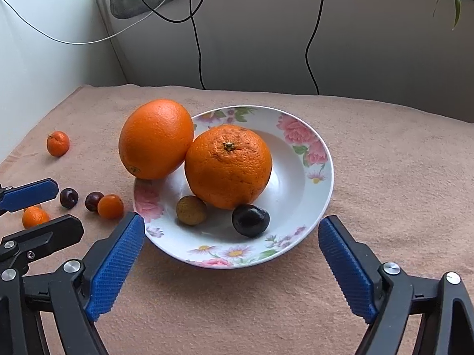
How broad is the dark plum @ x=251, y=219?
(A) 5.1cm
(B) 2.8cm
(B) 2.8cm
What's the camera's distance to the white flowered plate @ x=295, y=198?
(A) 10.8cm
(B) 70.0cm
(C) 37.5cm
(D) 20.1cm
(D) 20.1cm
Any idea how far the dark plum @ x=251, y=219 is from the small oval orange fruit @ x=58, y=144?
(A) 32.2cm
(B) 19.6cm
(A) 32.2cm
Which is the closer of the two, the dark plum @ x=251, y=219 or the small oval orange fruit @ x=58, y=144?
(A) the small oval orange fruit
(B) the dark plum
(B) the dark plum
